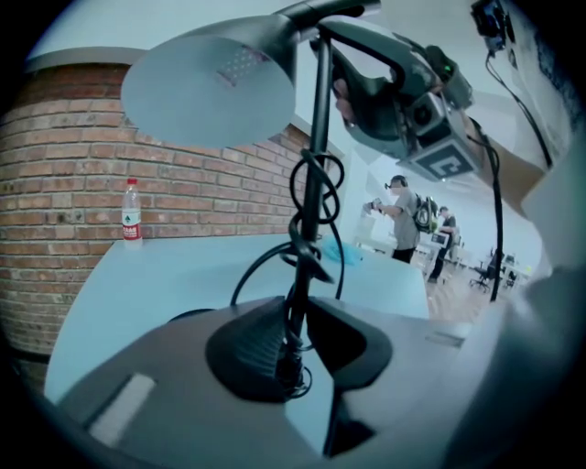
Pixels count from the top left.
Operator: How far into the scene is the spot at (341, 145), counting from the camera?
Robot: Around 91.9 cm.
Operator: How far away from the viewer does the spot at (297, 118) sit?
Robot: It's about 61.9 cm away.
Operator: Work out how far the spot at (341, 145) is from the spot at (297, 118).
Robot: Close to 46.4 cm.
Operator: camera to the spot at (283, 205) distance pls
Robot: Looks like 86.8 cm.
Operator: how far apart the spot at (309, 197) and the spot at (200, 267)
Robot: 39.3 cm
